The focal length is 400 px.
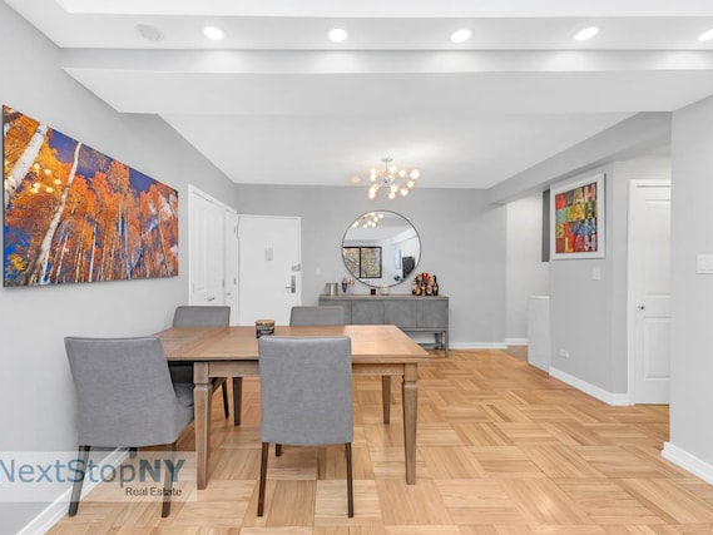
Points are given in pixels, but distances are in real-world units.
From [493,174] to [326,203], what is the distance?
7.29ft

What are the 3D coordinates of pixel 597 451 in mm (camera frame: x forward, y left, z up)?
(2616, -1566, -1199)

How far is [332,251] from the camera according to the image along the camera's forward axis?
5.63 metres

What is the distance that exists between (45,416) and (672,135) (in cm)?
382

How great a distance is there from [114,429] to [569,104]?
2957mm

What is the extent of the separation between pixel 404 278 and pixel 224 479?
3891mm

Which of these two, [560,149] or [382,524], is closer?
[382,524]

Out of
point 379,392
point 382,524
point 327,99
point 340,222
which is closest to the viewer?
point 382,524

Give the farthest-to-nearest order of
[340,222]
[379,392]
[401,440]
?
[340,222], [379,392], [401,440]

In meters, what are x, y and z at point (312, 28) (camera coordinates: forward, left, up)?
(1.79, 0.20, 1.07)

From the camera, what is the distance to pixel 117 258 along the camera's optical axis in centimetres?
236

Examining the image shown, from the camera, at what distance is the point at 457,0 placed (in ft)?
5.69

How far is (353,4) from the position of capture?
1711mm

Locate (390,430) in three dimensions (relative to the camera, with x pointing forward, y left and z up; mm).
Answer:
(2909, -246, -1181)

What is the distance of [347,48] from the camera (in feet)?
6.31

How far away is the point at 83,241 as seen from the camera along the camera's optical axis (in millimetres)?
2031

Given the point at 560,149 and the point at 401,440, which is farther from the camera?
the point at 560,149

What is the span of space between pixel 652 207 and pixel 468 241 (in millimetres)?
2516

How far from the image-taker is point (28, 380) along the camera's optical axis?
1.71m

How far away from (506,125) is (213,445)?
10.6 ft

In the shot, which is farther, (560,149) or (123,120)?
(560,149)

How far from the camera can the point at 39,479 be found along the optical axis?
1.78 meters

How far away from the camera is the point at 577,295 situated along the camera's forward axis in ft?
13.1
